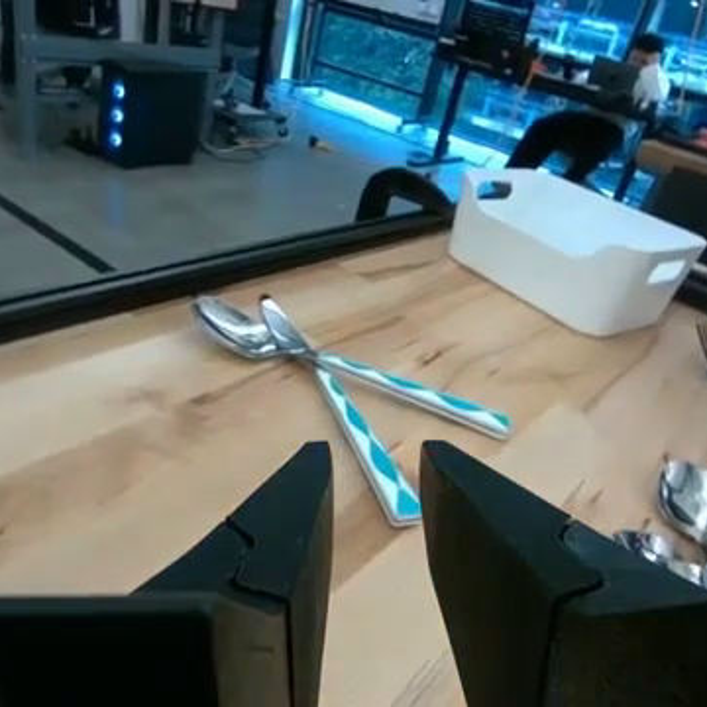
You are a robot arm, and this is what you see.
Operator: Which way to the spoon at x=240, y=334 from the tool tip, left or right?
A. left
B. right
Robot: A
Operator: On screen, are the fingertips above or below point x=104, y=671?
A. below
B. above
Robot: B
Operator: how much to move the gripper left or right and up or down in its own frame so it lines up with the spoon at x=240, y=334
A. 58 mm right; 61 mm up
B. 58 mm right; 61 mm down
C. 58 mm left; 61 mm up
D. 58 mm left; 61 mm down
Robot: D
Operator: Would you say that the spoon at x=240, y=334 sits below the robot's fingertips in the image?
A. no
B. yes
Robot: A
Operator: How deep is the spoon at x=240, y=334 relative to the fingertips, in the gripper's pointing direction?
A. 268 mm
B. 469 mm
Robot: A
